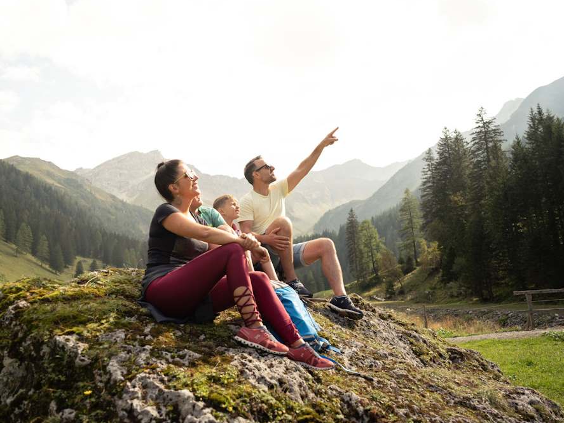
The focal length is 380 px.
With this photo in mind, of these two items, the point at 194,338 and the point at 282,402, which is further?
the point at 194,338

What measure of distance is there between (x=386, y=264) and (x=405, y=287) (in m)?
6.31

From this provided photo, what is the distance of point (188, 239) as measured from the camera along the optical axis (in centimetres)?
411

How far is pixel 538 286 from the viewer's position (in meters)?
35.1

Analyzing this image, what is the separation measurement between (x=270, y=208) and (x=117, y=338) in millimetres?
3527

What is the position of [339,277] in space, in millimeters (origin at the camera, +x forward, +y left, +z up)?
(5974, -897, -1029)

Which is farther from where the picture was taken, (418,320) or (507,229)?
(507,229)

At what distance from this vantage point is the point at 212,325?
3.92m

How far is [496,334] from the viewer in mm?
16518

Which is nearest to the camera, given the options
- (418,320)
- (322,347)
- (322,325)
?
(322,347)

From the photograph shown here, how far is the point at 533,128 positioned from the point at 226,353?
51420mm

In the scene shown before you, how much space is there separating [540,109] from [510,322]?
35.1 metres

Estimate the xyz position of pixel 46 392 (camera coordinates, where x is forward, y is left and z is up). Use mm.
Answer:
(2807, 1713, -1319)

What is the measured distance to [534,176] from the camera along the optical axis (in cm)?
3756

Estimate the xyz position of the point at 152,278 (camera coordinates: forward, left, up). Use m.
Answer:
(3.88, 1.30, -0.67)

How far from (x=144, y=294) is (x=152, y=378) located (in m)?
1.33

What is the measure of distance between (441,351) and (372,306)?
4.27ft

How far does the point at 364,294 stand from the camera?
65211mm

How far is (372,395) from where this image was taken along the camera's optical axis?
3307mm

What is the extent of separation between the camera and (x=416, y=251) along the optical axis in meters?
66.5

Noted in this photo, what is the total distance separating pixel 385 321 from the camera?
21.2ft

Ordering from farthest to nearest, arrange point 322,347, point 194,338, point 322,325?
point 322,325 → point 322,347 → point 194,338

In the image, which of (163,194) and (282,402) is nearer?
(282,402)
